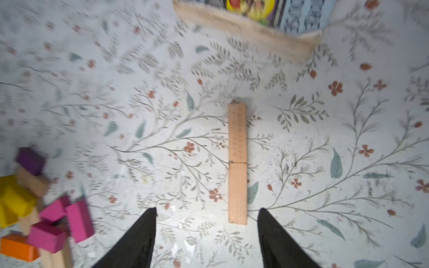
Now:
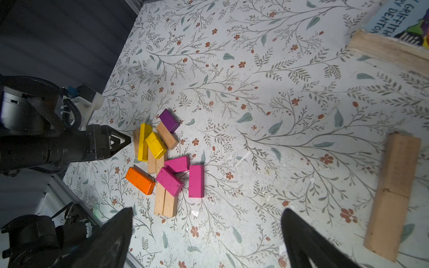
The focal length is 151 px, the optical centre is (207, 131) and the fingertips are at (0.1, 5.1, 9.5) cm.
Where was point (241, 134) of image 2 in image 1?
[112, 148]
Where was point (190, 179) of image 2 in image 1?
[70, 223]
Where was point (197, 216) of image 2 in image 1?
[94, 256]
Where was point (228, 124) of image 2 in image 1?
[96, 141]
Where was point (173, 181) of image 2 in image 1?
[46, 236]
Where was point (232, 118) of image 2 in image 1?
[98, 133]
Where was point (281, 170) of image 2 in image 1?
[156, 174]
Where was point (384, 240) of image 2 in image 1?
[236, 208]
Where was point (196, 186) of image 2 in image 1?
[79, 228]
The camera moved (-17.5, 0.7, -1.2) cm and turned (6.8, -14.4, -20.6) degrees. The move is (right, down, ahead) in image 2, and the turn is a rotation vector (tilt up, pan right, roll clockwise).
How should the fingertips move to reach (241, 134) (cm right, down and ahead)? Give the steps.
In image 1: (112, 148)
Lens distortion: small
Corrected for the turn = (112, 148) rotated by (-6.8, 14.4, 20.6) degrees = (155, 138)
Disparity in x = 155 - 241 = -86 px
Pixels from centre = 155 - 207 = -52 px
Depth = (focal length * move right - pixels from centre * move ahead) / disparity = (151 * (-17.5) - (-52) * (-1.2)) / (-86) = (-2642.5 - 62.4) / (-86) = -2704.9 / (-86) = 31.5 cm
Right of the camera = (x - centre x) * depth / focal length = (241 - 207) * 31.5 / 151 = 7.1 cm
Down from the camera = (y - centre y) * depth / focal length = (134 - 131) * 31.5 / 151 = 0.6 cm
Offset = (right, down, depth) - fingertips = (7.1, 0.6, 31.5) - (0.1, 5.1, 9.5) = (7.0, -4.5, 22.0) cm
Between the fingers? no
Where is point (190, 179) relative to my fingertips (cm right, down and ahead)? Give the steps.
In image 1: (70, 223)
Lens distortion: small
Corrected for the turn = (70, 223) rotated by (-6.8, 14.4, 20.6) degrees = (100, 186)
Disparity in x = 100 - 190 = -90 px
Pixels from centre = 100 - 207 = -107 px
Depth = (focal length * move right - pixels from centre * move ahead) / disparity = (151 * (-17.5) - (-107) * (-1.2)) / (-90) = (-2642.5 - 128.4) / (-90) = -2770.9 / (-90) = 30.8 cm
Right of the camera ≈ -3.6 cm
Down from the camera ≈ 9.1 cm
Offset = (right, down, depth) - fingertips = (-3.6, 9.1, 30.8) - (0.1, 5.1, 9.5) = (-3.7, 4.0, 21.3) cm
Between the fingers? no
